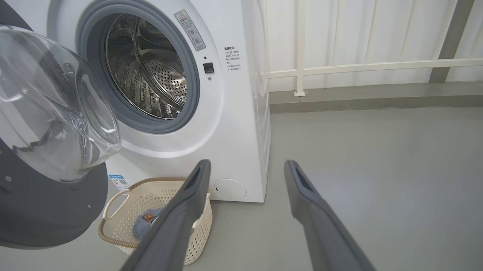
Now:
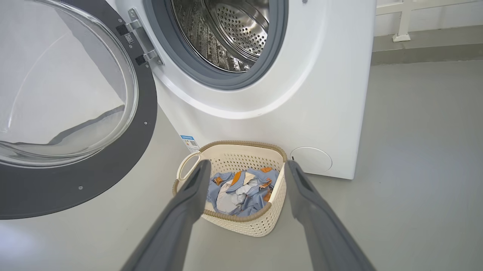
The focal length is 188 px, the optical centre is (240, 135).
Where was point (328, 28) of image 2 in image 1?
[227, 95]
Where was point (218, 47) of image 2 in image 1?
[151, 94]
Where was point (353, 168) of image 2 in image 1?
[262, 193]
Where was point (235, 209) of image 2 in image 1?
hidden
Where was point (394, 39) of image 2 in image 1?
[295, 94]
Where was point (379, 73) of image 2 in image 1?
[286, 120]
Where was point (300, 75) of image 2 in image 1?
[214, 123]
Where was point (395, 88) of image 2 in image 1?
[296, 130]
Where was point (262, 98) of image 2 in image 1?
[187, 140]
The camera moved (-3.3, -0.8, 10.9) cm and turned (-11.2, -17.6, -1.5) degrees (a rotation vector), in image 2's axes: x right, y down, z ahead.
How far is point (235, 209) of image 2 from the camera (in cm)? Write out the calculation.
Match in image 1: hidden, so can't triangulate
Depth by eye ≈ 48.8 cm
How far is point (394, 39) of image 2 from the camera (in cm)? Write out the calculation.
Match in image 1: (295, 94)
Lens distortion: too large to triangulate
Depth by eye ≈ 84.6 cm
